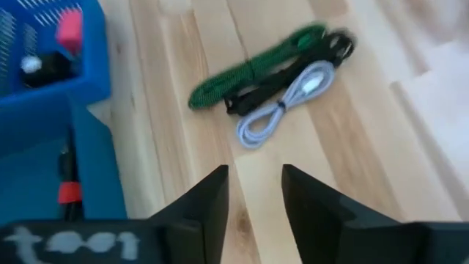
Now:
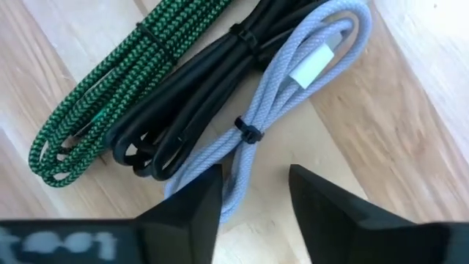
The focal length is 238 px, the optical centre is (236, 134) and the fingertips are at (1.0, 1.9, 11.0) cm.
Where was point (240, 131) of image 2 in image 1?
[278, 104]
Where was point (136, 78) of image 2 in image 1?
[237, 79]
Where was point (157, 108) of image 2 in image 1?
[244, 91]
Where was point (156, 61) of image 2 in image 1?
[248, 75]
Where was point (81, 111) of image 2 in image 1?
[211, 85]
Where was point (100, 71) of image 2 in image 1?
[222, 73]
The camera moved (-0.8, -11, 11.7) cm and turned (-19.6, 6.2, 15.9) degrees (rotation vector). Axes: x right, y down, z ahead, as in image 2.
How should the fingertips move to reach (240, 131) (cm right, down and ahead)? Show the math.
In image 1: (278, 104)
Lens distortion: small
With the camera's turn undone = (278, 104) rotated by (19.6, -6.2, -15.9) degrees = (232, 7)
Shift in y = 7 - 131 = -124 px
Pixels from centre = 7 - 134 = -127 px
Depth = (focal length * move down - pixels from centre * move ahead) / shift = (238 * (-11) - (-127) * 11.7) / (-124) = (-2618 - (-1485.9)) / (-124) = -1132.1 / (-124) = 9.1 cm
Right of the camera = (x - centre x) * depth / focal length = (240 - 236) * 9.1 / 238 = 0.2 cm
Down from the camera = (y - centre y) * depth / focal length = (131 - 134) * 9.1 / 238 = -0.1 cm
Offset = (right, down, depth) - fingertips = (0.2, -0.1, 9.1) - (1.0, 1.9, 11.0) = (-0.8, -2.0, -1.9) cm
Between the fingers? no
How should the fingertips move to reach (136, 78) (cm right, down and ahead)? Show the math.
In image 1: (237, 79)
Lens distortion: small
With the camera's turn undone = (237, 79) rotated by (19.6, -6.2, -15.9) degrees = (179, -12)
Shift in y = -12 - 78 = -90 px
Pixels from centre = -12 - 134 = -146 px
Depth = (focal length * move down - pixels from centre * move ahead) / shift = (238 * (-11) - (-146) * 11.7) / (-90) = (-2618 - (-1708.2)) / (-90) = -909.8 / (-90) = 10.1 cm
Right of the camera = (x - centre x) * depth / focal length = (136 - 236) * 10.1 / 238 = -4.2 cm
Down from the camera = (y - centre y) * depth / focal length = (78 - 134) * 10.1 / 238 = -2.4 cm
Offset = (right, down, depth) - fingertips = (-4.2, -2.4, 10.1) - (1.0, 1.9, 11.0) = (-5.2, -4.3, -0.9) cm
Between the fingers? no
